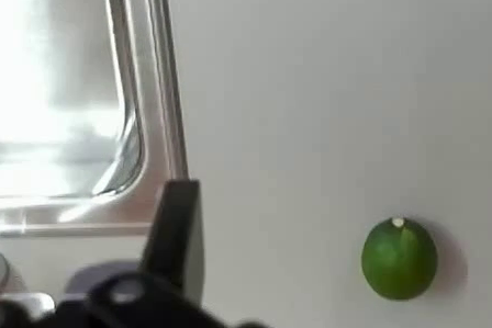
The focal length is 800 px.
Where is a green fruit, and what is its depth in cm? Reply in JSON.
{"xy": [401, 259], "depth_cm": 61.1}
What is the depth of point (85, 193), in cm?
66.7
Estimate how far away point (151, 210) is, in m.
0.654
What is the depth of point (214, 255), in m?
0.665
